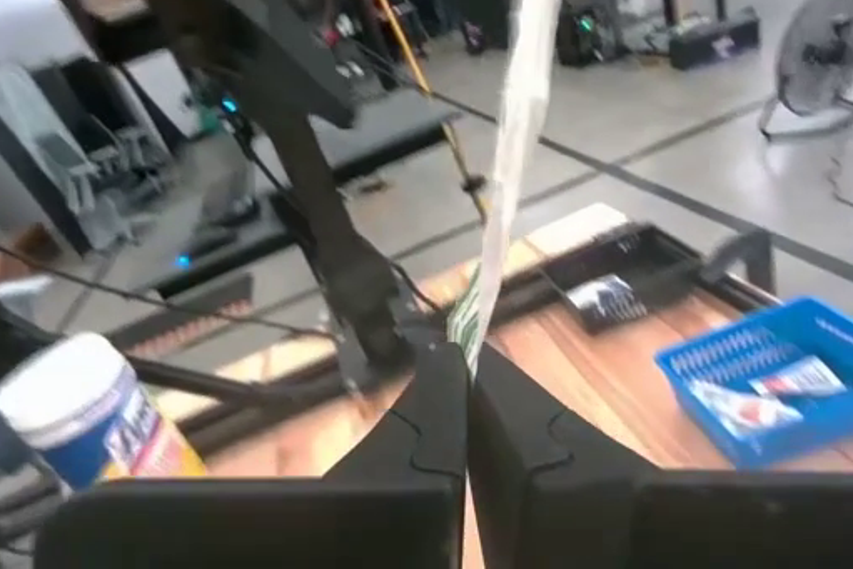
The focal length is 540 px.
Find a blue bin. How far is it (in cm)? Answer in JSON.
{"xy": [747, 351], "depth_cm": 48.4}
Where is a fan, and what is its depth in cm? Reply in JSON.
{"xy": [828, 32], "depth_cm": 239.1}
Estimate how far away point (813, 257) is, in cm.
182.0
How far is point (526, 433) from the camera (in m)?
0.068
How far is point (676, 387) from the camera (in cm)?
46.3
